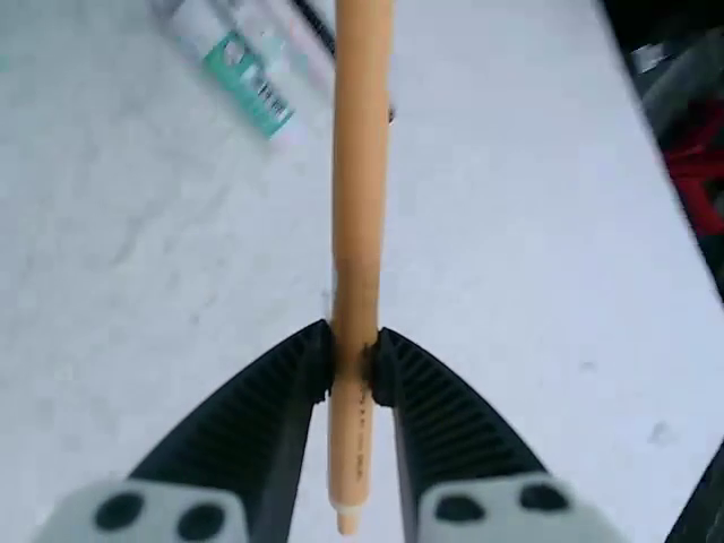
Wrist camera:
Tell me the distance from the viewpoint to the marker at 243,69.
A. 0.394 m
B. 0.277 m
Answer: B
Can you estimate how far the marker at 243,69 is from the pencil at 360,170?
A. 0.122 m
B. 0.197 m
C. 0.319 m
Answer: B
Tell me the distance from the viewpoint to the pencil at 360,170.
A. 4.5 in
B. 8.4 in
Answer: A
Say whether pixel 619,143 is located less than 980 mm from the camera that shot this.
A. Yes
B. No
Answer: A
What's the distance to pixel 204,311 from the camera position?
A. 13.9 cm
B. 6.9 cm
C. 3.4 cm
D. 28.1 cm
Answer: D
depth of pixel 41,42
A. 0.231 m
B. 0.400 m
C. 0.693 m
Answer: A
